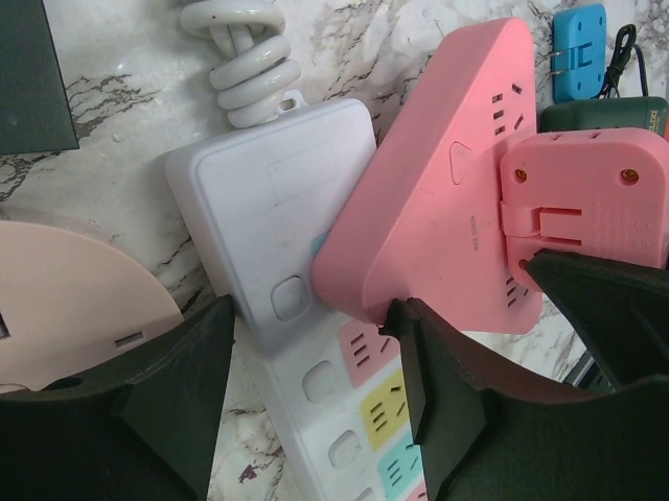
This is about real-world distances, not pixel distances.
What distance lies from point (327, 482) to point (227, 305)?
10.2 centimetres

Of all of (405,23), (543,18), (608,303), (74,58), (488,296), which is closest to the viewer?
(74,58)

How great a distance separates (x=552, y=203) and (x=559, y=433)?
0.413 feet

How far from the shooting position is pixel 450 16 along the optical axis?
224 millimetres

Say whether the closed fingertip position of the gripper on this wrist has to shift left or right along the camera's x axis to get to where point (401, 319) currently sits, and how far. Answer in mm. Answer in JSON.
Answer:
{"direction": "right", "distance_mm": 29}

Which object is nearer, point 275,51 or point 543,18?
point 275,51

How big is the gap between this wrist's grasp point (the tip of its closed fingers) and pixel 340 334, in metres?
0.026

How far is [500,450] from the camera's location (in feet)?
0.210

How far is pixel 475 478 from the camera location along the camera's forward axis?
7.5 centimetres

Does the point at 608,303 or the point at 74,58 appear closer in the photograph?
the point at 74,58

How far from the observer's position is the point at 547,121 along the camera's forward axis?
0.939 feet

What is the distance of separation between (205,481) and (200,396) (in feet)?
0.088

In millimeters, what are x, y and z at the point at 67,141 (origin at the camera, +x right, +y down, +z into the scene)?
(-71, -30, 106)

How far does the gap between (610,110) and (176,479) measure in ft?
0.971

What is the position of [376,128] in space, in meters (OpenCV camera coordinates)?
(0.020, -0.064, 0.205)

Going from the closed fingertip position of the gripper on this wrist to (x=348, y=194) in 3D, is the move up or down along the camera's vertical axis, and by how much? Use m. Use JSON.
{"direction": "up", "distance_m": 0.043}

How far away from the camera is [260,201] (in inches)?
5.41

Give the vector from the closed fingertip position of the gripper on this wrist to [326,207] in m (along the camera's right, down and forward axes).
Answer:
(0.003, -0.037, 0.005)

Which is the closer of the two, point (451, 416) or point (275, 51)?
point (451, 416)

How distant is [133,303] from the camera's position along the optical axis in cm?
12.0

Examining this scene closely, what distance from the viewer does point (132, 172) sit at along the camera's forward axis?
140mm

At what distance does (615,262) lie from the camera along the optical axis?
146 millimetres

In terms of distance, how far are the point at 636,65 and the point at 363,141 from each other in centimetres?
40.5

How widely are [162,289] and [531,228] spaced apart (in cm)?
14.1

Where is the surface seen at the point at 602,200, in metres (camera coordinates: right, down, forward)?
(0.092, -0.019, 0.141)

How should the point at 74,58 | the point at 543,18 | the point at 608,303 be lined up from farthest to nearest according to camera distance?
the point at 543,18 → the point at 608,303 → the point at 74,58

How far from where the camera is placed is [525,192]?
161 millimetres
